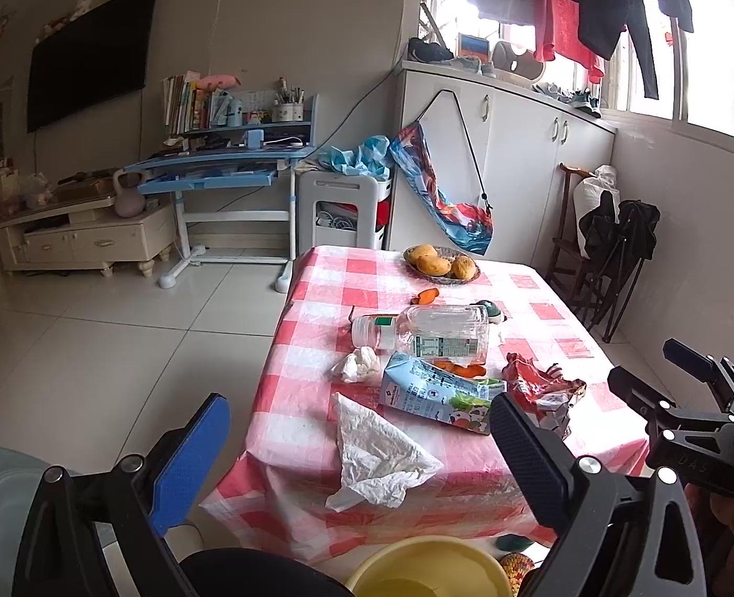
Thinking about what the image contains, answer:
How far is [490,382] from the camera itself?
0.986 feet

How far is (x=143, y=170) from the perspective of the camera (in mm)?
1010

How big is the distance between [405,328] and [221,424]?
10.56 inches

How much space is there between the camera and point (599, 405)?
314 mm

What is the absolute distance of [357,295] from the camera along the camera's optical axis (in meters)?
0.503

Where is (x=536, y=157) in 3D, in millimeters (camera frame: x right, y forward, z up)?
(804, 1269, 667)

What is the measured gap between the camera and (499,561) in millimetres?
446

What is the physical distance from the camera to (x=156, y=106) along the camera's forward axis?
3.980 ft

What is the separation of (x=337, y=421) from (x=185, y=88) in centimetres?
152.4

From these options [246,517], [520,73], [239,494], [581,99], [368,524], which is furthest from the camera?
[520,73]

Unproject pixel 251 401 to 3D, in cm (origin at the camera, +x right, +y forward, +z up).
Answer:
(-31.1, 80.3, -27.7)

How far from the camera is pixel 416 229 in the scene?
4.671 ft

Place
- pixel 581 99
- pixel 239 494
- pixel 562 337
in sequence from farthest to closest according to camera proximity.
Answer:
pixel 581 99 → pixel 562 337 → pixel 239 494

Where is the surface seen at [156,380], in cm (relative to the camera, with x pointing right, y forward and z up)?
(-63.6, 80.2, -24.4)

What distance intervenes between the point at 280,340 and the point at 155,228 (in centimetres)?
132.1

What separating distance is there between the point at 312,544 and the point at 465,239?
1.321 metres

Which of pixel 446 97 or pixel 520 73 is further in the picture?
pixel 520 73

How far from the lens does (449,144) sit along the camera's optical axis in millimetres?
1236

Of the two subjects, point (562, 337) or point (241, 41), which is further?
point (241, 41)

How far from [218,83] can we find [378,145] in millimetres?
843

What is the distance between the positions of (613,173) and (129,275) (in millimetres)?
2506

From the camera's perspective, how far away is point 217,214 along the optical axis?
54.06 inches

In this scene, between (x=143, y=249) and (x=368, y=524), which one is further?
(x=143, y=249)
